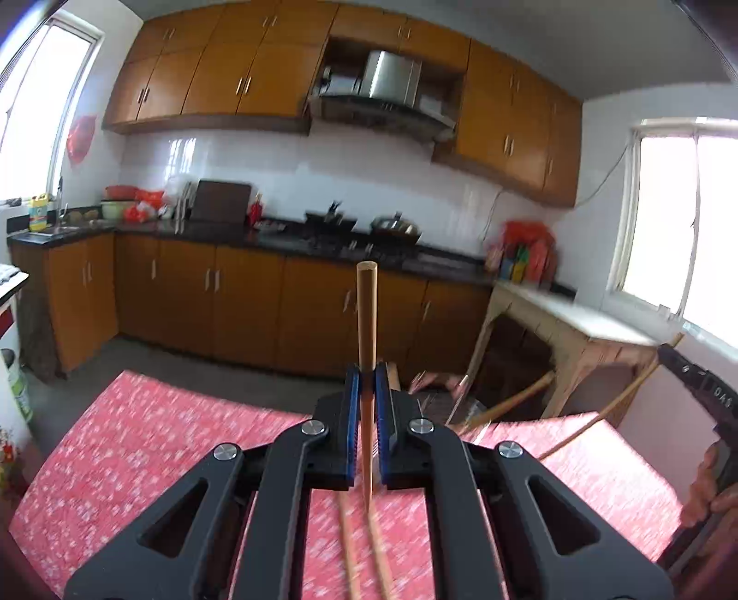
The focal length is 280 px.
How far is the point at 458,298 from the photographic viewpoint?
1.543m

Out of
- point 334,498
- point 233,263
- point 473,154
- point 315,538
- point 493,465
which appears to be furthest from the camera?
point 473,154

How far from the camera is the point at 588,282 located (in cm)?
153.5

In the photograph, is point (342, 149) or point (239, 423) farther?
point (342, 149)

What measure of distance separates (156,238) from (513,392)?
205.6cm

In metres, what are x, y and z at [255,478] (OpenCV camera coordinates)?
(-0.031, 0.049, 0.063)

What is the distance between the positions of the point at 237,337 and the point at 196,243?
21.98 inches

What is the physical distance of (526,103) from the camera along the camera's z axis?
4.586ft

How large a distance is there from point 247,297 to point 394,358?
88.5 centimetres

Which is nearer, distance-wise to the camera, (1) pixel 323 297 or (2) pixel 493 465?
(2) pixel 493 465

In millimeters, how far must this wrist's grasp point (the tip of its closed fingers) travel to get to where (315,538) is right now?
287

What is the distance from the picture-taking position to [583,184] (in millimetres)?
1566

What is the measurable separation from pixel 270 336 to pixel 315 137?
1.326 metres

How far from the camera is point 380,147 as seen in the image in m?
1.758

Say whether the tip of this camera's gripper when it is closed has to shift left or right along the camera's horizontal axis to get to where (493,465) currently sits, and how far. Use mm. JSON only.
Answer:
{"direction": "right", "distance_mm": 35}

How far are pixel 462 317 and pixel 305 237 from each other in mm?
1048

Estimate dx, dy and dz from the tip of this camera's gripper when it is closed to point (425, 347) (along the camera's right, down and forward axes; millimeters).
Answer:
(331, 243, 1492)

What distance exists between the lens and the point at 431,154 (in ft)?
5.933

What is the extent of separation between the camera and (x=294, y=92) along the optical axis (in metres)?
1.256

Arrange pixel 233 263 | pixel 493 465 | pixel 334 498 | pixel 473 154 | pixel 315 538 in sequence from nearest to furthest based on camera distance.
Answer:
1. pixel 493 465
2. pixel 315 538
3. pixel 334 498
4. pixel 233 263
5. pixel 473 154

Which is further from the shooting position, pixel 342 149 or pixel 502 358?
pixel 342 149

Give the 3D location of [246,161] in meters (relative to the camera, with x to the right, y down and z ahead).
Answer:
(-0.842, -0.952, 1.669)

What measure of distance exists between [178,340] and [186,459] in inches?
55.82

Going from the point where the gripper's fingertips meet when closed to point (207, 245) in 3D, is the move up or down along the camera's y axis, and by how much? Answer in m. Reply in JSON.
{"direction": "up", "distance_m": 0.314}

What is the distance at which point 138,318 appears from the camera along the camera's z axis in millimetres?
1333

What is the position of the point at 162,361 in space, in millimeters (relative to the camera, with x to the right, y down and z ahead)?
(-1219, 362, 1339)

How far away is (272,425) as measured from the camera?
0.429m
